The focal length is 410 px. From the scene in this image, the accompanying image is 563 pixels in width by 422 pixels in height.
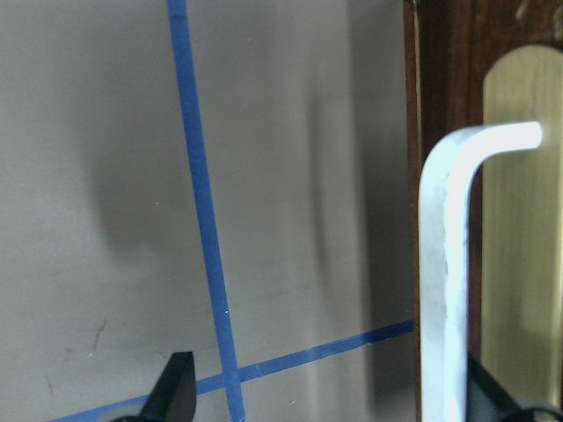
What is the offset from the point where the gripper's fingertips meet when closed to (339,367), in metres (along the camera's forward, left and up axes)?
(0.129, -0.027, -0.052)

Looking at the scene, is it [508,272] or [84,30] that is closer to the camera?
[508,272]

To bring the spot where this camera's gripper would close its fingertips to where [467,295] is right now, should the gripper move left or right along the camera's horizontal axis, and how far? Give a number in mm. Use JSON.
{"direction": "right", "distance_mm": 44}

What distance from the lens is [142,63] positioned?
21.9 cm

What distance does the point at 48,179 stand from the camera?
0.699 feet

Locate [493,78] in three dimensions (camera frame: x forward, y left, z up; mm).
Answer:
(146, -75, 48)

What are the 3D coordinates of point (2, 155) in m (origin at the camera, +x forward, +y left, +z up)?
(0.205, 0.142, 0.029)

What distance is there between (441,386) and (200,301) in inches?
6.17

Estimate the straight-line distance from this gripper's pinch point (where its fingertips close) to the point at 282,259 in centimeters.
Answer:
10.6

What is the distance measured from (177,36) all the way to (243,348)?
190 mm

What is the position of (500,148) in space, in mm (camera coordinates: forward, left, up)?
(127, -67, 20)

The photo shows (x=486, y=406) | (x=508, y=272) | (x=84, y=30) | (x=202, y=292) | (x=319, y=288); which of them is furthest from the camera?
(x=319, y=288)

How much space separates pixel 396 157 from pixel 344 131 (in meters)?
0.043

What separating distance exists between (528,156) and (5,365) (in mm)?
265

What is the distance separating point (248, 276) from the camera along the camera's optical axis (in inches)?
10.08

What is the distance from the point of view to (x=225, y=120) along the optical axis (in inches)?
9.35

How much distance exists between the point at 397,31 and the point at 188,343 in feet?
0.784

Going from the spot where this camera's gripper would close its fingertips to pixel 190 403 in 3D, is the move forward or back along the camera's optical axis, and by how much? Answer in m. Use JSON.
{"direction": "back", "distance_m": 0.020}

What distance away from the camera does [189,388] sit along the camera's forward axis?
0.456 ft

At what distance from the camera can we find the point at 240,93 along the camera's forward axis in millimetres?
238

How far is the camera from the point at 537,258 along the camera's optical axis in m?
0.133

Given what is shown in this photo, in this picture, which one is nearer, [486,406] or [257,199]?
[486,406]

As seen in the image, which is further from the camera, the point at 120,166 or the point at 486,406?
the point at 120,166

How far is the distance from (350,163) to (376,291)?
0.093 m

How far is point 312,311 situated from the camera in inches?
10.82

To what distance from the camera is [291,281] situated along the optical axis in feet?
0.874

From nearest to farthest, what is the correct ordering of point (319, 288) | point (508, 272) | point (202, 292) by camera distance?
point (508, 272) < point (202, 292) < point (319, 288)
